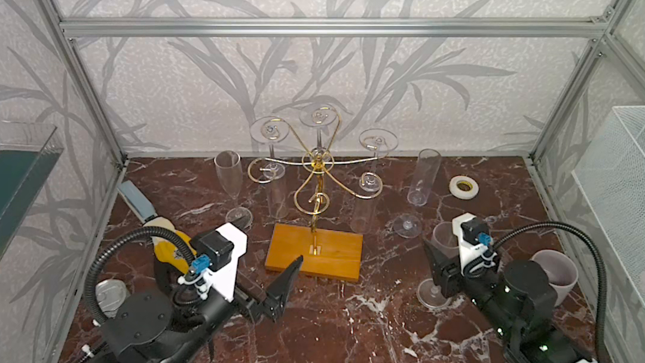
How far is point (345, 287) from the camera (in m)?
0.98
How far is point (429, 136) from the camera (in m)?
1.25
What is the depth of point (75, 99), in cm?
107.2
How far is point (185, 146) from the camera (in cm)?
125.9
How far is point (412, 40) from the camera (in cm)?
102.6
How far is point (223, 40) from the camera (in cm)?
101.4
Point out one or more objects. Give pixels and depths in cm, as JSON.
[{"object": "back-right clear wine glass", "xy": [378, 142], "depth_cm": 80.2}, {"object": "front-left clear wine glass", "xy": [229, 163], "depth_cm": 94.2}, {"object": "front-centre clear wine glass", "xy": [427, 161], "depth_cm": 91.5}, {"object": "back-centre clear wine glass", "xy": [322, 117], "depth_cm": 82.6}, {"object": "back-left clear wine glass", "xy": [270, 131], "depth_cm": 80.1}, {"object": "white tape roll", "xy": [462, 187], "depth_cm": 115.9}]
